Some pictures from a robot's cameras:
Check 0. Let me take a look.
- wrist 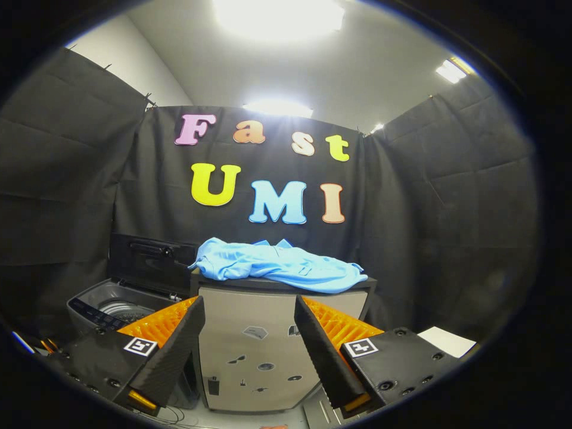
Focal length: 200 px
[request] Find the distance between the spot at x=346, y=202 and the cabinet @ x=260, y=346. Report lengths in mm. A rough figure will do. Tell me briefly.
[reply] Roughly 1174 millimetres in a straight line.
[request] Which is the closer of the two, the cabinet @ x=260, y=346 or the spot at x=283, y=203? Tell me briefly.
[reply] The cabinet @ x=260, y=346.
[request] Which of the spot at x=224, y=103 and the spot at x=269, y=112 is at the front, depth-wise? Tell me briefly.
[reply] The spot at x=269, y=112.
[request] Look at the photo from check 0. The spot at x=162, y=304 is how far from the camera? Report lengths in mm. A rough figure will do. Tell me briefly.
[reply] Roughly 522 millimetres from the viewpoint.
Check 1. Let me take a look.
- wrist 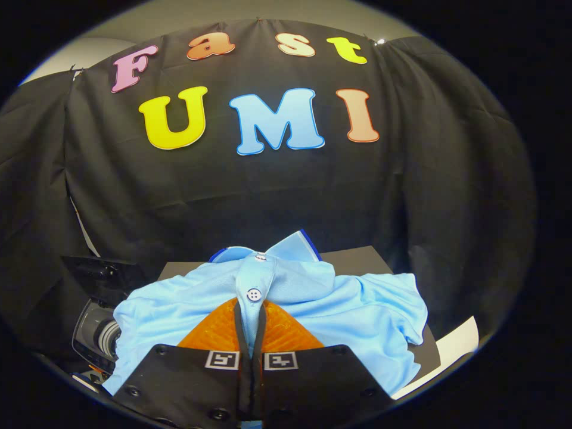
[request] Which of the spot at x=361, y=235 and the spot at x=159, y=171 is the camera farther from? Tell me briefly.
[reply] the spot at x=361, y=235
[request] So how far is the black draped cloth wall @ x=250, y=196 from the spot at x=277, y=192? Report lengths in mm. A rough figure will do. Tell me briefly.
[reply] Straight line: 118 millimetres.
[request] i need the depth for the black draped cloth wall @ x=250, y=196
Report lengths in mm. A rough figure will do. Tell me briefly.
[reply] Roughly 810 millimetres from the viewpoint.
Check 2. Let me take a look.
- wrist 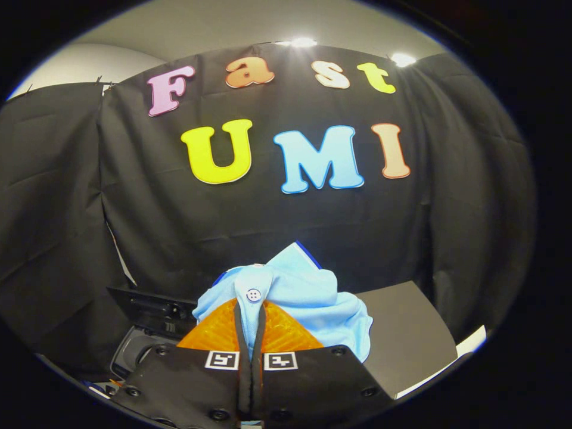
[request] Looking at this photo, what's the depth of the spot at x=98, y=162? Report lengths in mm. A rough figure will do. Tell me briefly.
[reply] I'd say 576 millimetres.
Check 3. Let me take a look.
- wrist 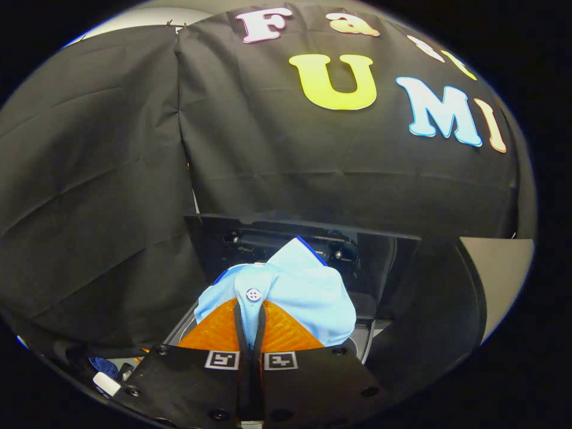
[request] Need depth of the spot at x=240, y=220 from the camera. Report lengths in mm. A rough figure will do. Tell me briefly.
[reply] Roughly 268 millimetres.
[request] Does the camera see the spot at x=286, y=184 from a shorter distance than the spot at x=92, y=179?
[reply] no
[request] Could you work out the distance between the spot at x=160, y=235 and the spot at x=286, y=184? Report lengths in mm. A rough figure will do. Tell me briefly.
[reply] Roughly 540 millimetres.
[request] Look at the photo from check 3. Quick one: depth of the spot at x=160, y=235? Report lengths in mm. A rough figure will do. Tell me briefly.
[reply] Roughly 629 millimetres.
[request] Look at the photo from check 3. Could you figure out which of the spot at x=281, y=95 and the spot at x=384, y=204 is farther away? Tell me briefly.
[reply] the spot at x=384, y=204
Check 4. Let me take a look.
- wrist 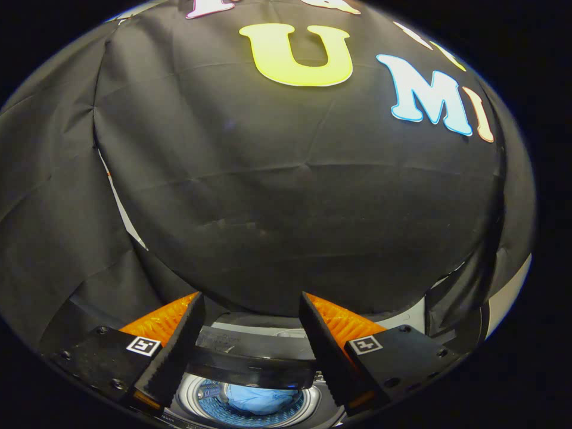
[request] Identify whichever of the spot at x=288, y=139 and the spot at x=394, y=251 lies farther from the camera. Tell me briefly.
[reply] The spot at x=394, y=251 sits farther back.
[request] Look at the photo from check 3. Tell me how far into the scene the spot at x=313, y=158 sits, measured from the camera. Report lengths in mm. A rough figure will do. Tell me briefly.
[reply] Somewhere near 692 millimetres.
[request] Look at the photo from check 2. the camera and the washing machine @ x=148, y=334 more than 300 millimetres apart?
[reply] yes
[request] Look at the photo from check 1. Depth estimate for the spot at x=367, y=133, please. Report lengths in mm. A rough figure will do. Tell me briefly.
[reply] I'd say 760 millimetres.
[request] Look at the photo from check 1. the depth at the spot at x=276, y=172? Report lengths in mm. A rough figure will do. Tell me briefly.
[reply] 783 millimetres.
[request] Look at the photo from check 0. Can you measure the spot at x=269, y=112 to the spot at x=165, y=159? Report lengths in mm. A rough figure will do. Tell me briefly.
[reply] Roughly 879 millimetres in a straight line.
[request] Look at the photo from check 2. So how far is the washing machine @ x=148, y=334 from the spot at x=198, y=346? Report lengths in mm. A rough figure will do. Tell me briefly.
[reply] Roughly 619 millimetres in a straight line.
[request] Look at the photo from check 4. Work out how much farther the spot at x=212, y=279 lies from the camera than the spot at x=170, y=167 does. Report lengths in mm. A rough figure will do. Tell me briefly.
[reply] Looks like 270 millimetres.
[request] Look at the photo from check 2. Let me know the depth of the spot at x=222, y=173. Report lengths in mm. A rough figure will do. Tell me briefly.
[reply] It's 791 millimetres away.
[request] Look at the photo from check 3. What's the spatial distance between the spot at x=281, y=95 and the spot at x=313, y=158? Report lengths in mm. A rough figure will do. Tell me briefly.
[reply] I get 307 millimetres.
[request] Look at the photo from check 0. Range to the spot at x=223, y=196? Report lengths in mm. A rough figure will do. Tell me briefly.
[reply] It's about 1165 millimetres away.
